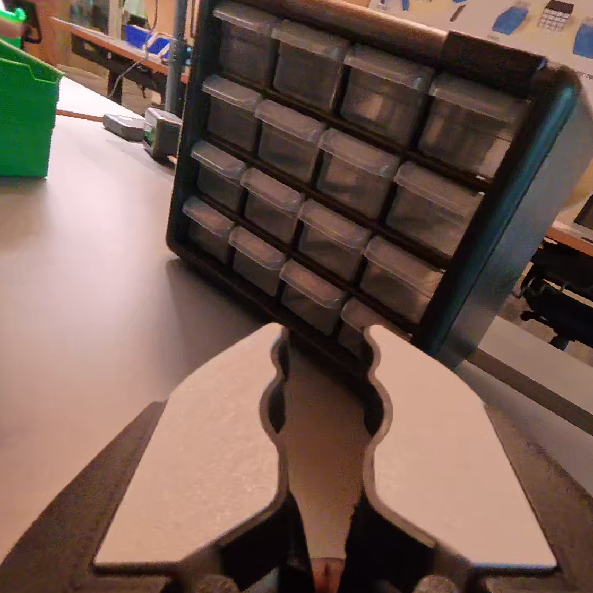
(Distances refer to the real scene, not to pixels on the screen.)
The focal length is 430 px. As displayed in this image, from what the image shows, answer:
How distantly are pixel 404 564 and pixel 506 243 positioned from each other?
0.231 metres

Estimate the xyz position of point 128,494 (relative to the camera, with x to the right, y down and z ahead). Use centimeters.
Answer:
(-2.8, 3.5, 7.1)

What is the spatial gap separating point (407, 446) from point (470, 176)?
0.202 m

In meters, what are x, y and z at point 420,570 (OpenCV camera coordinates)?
(0.020, 0.044, 0.061)

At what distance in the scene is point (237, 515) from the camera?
66 mm

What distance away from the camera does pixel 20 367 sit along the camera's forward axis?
0.236 metres

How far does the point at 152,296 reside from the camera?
34.3 centimetres

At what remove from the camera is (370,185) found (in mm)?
281

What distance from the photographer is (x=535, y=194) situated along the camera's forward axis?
24.5cm

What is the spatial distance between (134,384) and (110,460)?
7.08 inches

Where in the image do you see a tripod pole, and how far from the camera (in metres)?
[181,14], 0.893 metres

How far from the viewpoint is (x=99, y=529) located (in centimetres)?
6.5

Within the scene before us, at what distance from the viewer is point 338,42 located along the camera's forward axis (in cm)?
27.8

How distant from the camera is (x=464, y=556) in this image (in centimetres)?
5.7

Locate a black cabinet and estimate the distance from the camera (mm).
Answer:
[341, 179], 296 mm
